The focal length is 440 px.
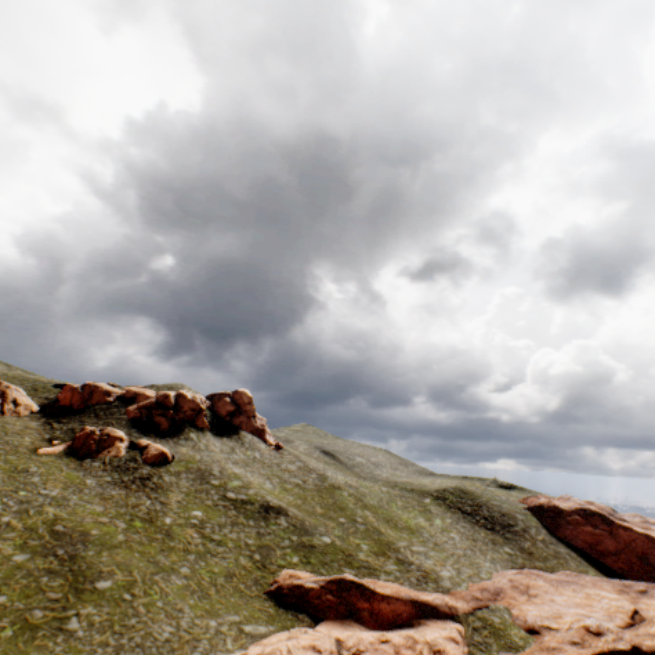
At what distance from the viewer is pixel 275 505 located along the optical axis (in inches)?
2155

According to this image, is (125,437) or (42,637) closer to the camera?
(42,637)

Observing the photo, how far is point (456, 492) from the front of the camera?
73.5 meters

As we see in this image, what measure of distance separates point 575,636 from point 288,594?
25.9 m

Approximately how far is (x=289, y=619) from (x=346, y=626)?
4.79m

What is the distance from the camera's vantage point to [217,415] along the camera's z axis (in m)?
74.7

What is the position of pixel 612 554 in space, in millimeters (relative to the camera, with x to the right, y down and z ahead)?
(43386, 34691, 63396)

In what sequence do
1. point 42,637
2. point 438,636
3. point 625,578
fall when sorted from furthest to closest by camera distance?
point 625,578 → point 438,636 → point 42,637

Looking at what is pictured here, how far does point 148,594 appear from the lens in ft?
116

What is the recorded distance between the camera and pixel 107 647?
29.9m

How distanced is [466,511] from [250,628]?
142 ft

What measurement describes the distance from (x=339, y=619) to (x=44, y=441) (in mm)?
42117

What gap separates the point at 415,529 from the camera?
5937 centimetres

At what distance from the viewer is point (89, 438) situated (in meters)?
58.1

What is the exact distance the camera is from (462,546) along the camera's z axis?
5749cm

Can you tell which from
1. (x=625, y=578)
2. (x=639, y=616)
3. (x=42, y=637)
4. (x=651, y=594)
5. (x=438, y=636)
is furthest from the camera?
(x=625, y=578)

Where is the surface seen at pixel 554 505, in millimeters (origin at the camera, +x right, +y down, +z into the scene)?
(38074, 29857, 70504)

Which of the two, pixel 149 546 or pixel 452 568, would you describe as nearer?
pixel 149 546

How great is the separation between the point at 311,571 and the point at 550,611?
2458cm

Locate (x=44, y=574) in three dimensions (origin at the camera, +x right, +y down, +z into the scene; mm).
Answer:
(-21020, 18746, 35470)

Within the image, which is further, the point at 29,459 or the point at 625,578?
the point at 625,578

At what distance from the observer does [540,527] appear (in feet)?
223

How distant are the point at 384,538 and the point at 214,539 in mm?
20832
